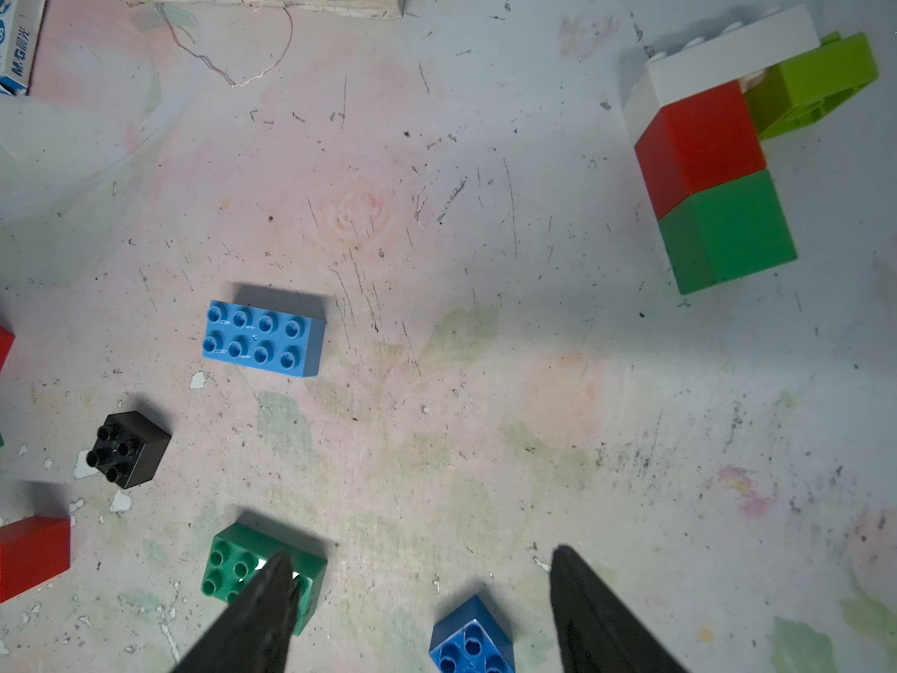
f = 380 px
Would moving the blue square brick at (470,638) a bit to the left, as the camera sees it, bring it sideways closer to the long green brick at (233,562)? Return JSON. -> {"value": "yes"}
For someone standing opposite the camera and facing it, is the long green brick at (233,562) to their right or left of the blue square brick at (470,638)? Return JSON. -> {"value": "right"}
